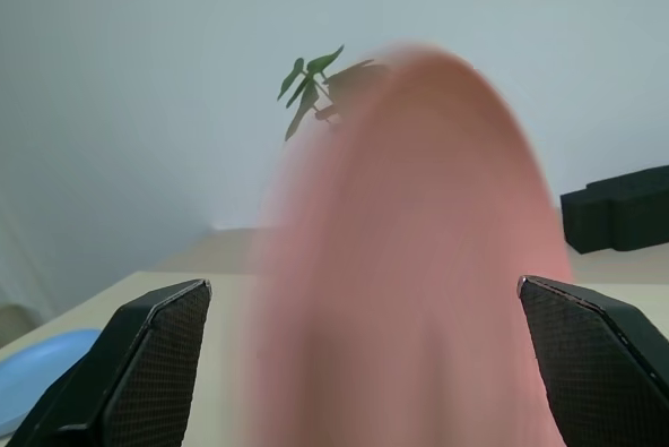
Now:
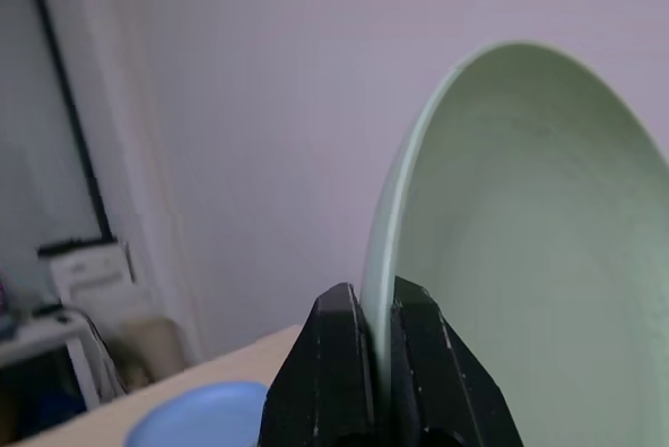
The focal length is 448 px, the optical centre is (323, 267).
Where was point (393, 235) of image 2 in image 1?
moved
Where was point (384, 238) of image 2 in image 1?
moved
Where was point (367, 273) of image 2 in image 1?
moved
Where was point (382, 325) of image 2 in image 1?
moved
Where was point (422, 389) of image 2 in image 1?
on the gripper
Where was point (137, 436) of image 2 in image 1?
out of view
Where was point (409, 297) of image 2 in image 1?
on the gripper
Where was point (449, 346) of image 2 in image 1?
on the gripper
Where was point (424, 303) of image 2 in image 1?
on the gripper
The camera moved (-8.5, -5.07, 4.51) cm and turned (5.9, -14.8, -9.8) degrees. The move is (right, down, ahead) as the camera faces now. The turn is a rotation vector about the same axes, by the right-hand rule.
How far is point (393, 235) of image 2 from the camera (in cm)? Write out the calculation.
In image 1: it moved, so can't triangulate
Depth ≈ 7.9 cm
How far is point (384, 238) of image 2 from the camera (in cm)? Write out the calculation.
In image 1: it moved, so can't triangulate
Depth ≈ 7.9 cm
